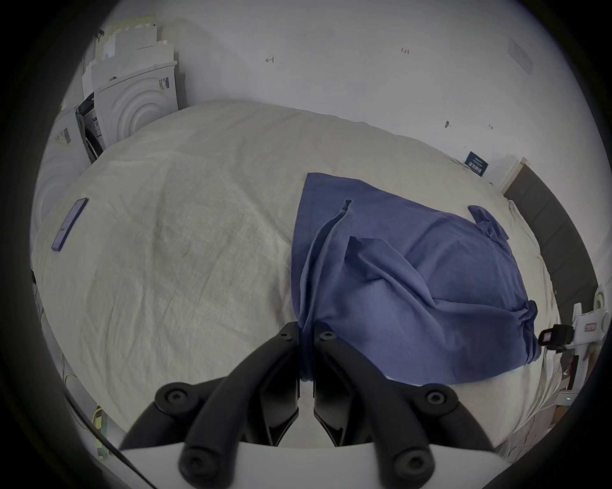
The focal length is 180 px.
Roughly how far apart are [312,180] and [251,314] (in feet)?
0.810

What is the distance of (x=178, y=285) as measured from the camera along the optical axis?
17.5 cm

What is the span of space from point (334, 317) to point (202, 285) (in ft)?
0.490

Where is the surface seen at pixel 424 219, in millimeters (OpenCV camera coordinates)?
(222, -49, 292)

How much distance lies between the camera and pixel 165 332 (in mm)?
141

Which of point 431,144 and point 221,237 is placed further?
point 431,144

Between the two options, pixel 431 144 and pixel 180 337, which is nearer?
pixel 180 337

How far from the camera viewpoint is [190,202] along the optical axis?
0.248 meters

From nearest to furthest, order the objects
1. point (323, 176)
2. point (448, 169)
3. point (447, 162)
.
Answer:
point (323, 176), point (448, 169), point (447, 162)

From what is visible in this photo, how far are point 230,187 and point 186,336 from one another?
23.5 centimetres

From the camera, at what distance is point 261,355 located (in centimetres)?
7.2

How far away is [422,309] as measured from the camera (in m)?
0.181

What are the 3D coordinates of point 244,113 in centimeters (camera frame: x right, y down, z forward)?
(-24.7, -52.7, 56.9)

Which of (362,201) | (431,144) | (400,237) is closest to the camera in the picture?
(400,237)

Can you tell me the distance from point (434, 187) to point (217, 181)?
0.536m

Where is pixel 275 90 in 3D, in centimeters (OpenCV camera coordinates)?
(-16.8, -83.8, 73.0)

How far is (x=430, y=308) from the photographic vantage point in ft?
0.631

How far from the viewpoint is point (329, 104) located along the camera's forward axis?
2.459ft

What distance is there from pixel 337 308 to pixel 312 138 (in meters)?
0.456

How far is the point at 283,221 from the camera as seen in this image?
251 mm

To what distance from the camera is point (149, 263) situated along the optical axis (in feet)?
0.592

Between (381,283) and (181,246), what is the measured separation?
25.4cm

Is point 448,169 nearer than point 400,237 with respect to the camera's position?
No
